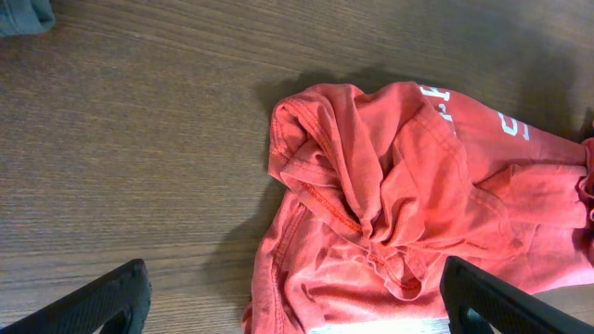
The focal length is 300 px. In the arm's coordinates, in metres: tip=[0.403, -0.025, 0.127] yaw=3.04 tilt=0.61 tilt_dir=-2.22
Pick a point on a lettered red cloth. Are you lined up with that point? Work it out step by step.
Lettered red cloth: pixel (425, 180)
Where the gripper would land, going straight down: (231, 221)
Offset right in the image ≈ 0.142 m
Offset up in the image ≈ 0.034 m
Image right, in the arm's axes = (cos(yaw), sin(yaw)) = (cos(3.04), sin(3.04)) = (-0.995, 0.101)
Image up, in the arm's axes = (-sin(yaw), cos(yaw)) = (-0.101, -0.995)
Move = offset right * image right + offset up * image up = 0.142 * (-0.995, 0.101) + 0.034 * (-0.101, -0.995) = (-0.145, -0.019) m
Target = tip + move = (0.403, -0.025) + (-0.145, -0.019) = (0.258, -0.044) m
Length of the move = sqrt((-0.145)^2 + (-0.019)^2) = 0.146 m
Lined up (within 0.02 m)? 0.146 >= 0.02, so no
